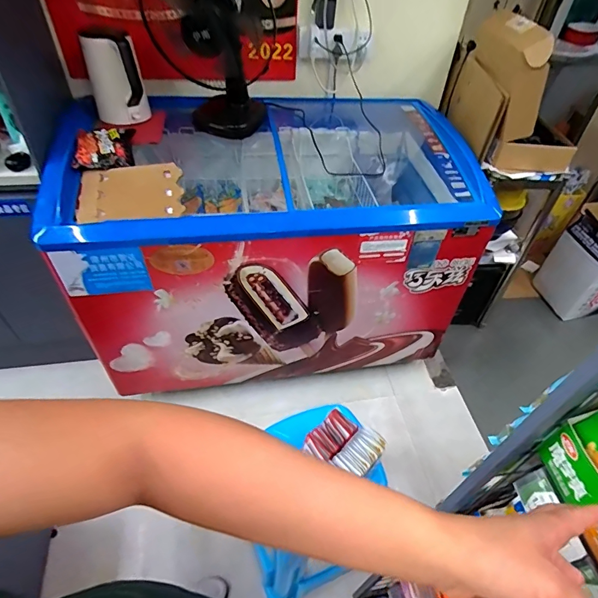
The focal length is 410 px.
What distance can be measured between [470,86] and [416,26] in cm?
30.9

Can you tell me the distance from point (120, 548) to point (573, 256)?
2.26 m

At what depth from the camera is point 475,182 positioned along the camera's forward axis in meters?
1.27

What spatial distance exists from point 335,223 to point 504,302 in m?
1.25

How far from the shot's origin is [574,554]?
35.4cm

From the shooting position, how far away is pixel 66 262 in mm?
1051

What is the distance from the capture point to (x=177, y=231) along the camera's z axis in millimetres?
1052

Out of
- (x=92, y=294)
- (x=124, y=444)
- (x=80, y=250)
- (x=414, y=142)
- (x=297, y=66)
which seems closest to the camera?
(x=124, y=444)

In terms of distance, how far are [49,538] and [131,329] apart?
2.203 feet

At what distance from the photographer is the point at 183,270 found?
1125 millimetres

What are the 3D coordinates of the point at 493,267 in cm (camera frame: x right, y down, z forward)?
(84.8, -13.4, 173.3)

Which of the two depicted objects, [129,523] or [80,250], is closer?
[80,250]

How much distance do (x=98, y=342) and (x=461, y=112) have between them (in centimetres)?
145.3

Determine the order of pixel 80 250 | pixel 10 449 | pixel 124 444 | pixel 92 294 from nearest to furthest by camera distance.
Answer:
pixel 10 449, pixel 124 444, pixel 80 250, pixel 92 294

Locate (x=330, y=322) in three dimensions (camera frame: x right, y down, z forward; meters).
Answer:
(0.111, 0.082, 1.404)

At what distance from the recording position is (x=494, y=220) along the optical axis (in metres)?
1.19

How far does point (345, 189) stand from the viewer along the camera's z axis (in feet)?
5.40

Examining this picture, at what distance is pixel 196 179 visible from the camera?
157.2 centimetres

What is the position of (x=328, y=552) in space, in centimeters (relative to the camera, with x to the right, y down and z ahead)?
(2.0, 16.9, 26.6)

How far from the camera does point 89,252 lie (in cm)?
104.1

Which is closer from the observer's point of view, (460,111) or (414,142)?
(460,111)

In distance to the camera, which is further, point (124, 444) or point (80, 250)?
point (80, 250)

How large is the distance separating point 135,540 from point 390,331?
1074 mm
